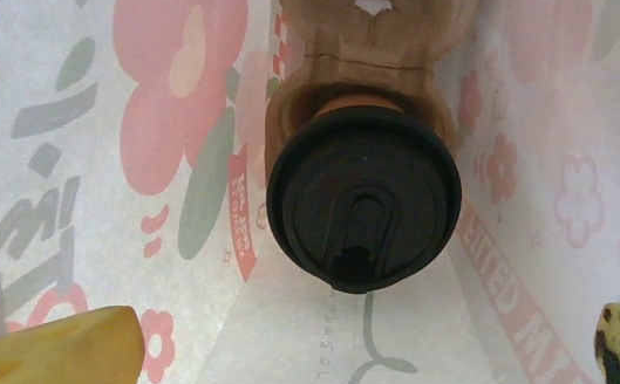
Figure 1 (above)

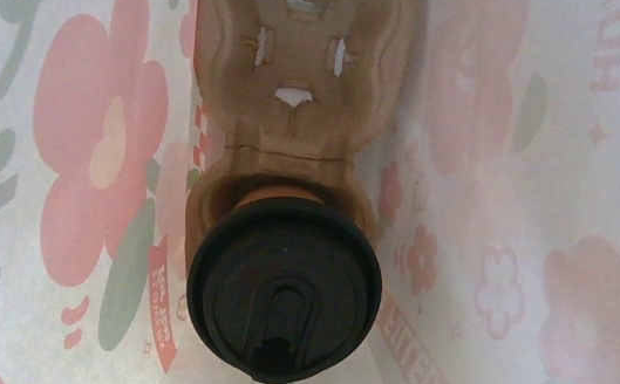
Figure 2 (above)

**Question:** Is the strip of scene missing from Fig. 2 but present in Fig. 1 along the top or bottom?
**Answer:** bottom

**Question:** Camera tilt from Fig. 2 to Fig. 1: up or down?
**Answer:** down

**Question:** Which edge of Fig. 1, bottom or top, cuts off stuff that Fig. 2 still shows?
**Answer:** top

